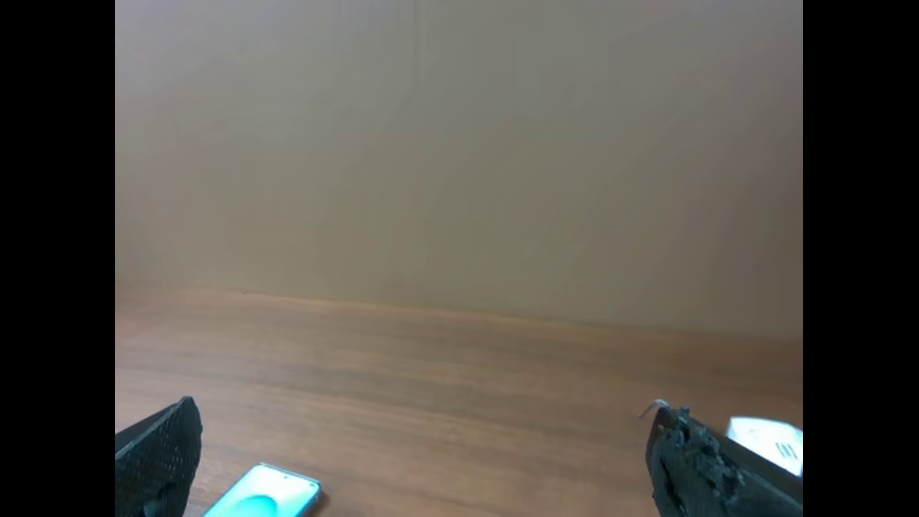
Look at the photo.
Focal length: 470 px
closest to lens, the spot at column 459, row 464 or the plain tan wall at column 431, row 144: spot at column 459, row 464
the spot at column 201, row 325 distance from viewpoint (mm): 643
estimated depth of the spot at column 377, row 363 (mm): 540
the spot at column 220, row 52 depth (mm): 635
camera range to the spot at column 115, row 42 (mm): 668
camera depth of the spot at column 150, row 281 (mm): 809
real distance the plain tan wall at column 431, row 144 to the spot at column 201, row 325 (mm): 415
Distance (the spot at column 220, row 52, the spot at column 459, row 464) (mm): 627
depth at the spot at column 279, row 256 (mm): 726
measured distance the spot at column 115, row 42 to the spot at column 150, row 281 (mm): 400
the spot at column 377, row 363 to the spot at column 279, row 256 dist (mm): 296
